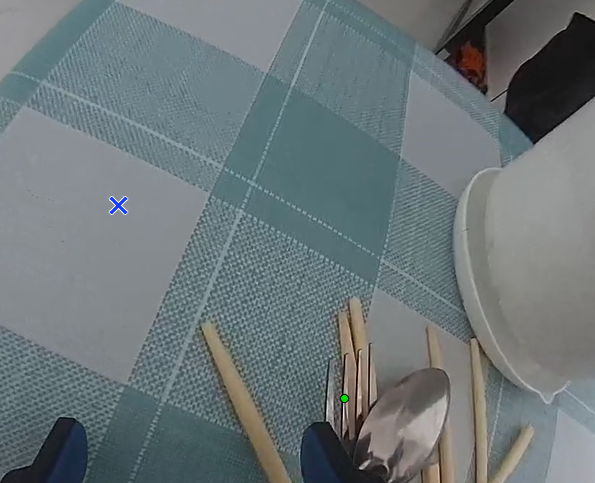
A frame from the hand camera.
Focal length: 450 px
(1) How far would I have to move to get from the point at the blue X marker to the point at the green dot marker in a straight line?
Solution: ~99 mm
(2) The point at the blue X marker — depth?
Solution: ~133 mm
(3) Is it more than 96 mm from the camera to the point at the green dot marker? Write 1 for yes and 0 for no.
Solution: 1
